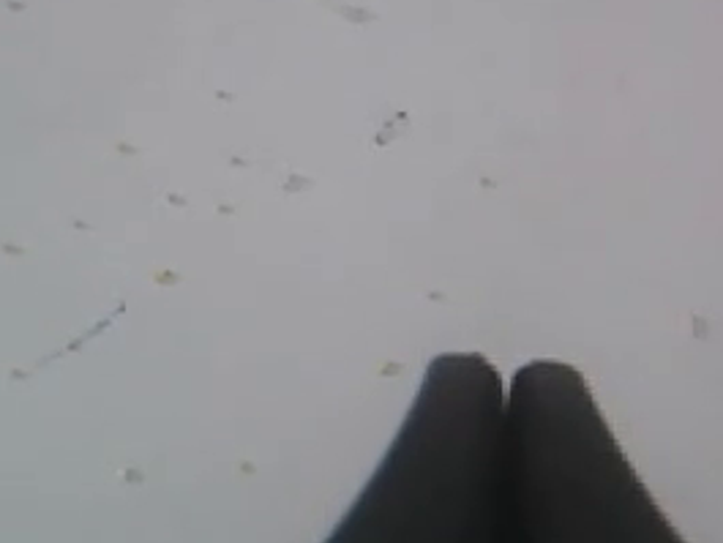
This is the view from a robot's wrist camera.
the spot at <94, 66> camera range ... 24.7 centimetres.
the spot at <593, 287> z-depth ... 24.3 centimetres.
farther of the spot at <560, 514> and the spot at <617, 25> ... The spot at <617, 25>.
depth to the spot at <628, 47> ... 24.3 centimetres.
distance from camera to the spot at <500, 306> ... 24.4 centimetres.
